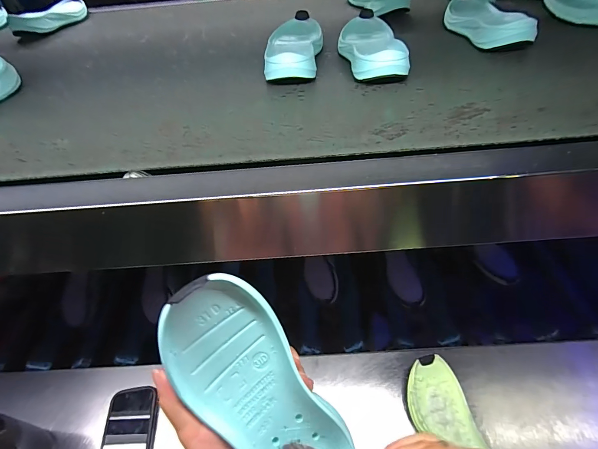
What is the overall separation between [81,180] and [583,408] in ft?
2.604

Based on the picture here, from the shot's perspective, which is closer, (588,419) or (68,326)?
(588,419)

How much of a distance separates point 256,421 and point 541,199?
80.8cm

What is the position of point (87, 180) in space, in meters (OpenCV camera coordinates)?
(-0.220, -0.046, 0.330)

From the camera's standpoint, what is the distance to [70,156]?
358mm

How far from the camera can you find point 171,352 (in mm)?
226

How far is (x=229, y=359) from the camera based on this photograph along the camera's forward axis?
9.81 inches

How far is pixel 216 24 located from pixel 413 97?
1.612ft

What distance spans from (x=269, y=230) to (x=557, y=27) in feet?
2.092

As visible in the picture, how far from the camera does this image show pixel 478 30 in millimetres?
498

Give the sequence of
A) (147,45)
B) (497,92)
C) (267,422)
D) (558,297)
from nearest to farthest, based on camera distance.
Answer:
(267,422) < (497,92) < (147,45) < (558,297)

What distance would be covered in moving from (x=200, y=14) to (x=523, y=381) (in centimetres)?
97.3

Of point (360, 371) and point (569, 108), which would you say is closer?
point (569, 108)

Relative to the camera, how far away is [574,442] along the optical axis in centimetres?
49.9

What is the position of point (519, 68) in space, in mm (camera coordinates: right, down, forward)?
(311, -220, 460)

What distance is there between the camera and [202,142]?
0.368m

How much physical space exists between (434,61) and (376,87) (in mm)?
121

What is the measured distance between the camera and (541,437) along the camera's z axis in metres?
0.505

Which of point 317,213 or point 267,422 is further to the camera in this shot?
point 317,213

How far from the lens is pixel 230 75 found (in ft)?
1.617

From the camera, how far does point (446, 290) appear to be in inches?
29.33

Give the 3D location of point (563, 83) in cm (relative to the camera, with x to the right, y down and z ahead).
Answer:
(33.7, -18.0, 41.7)

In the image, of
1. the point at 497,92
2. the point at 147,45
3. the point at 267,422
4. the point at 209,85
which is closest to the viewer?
the point at 267,422
